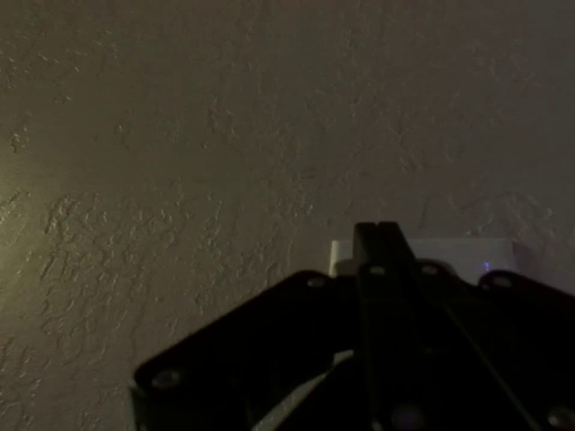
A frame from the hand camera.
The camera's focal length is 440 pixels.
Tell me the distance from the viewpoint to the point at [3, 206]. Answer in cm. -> I'd say 28.0 centimeters.
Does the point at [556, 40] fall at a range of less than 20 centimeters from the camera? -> Nope.
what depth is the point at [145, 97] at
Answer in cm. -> Somewhere near 30.9 centimeters.
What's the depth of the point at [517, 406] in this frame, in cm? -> 7.3 centimeters from the camera.
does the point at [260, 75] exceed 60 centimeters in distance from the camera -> Nope.
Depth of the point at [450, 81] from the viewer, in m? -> Approximately 0.252 meters.
